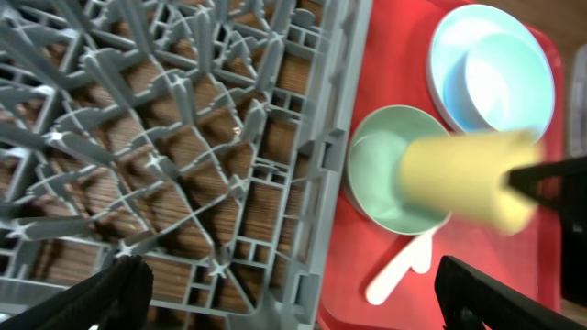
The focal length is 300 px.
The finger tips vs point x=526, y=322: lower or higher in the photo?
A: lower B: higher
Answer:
B: higher
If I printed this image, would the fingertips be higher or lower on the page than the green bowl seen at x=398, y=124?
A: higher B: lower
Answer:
B: lower
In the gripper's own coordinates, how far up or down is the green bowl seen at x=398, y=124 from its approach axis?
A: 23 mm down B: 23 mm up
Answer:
A: 23 mm down
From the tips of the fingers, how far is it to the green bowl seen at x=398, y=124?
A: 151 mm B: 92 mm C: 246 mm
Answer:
C: 246 mm
